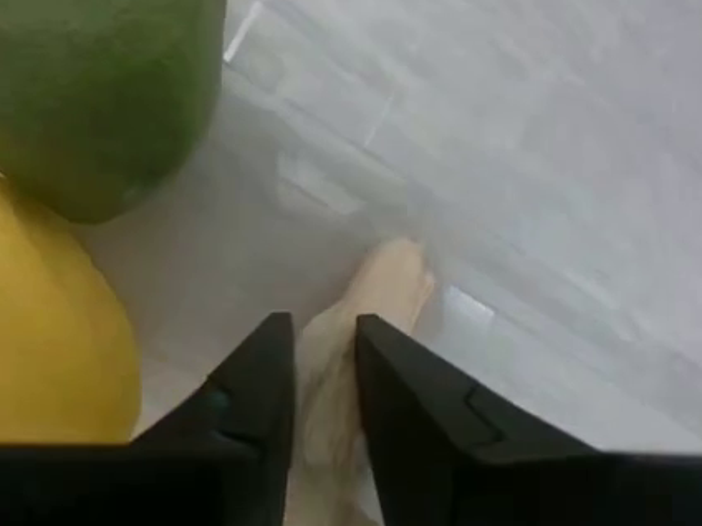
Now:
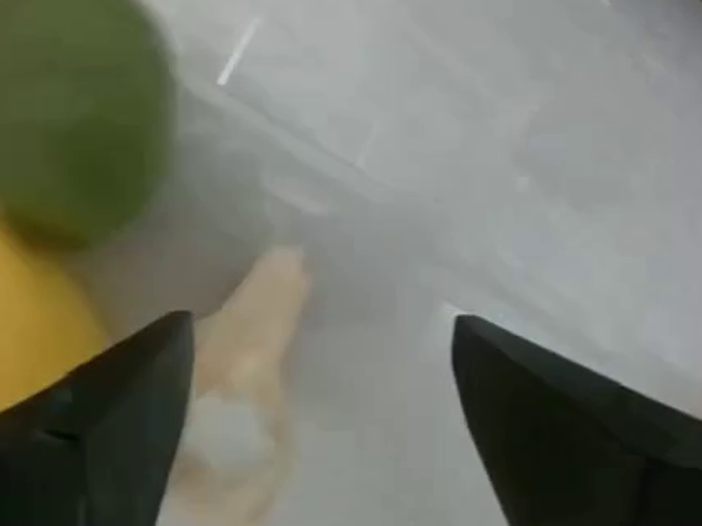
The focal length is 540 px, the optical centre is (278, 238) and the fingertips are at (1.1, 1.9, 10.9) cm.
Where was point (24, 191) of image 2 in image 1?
[25, 137]
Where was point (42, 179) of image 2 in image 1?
[51, 120]
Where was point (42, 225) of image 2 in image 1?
[47, 189]
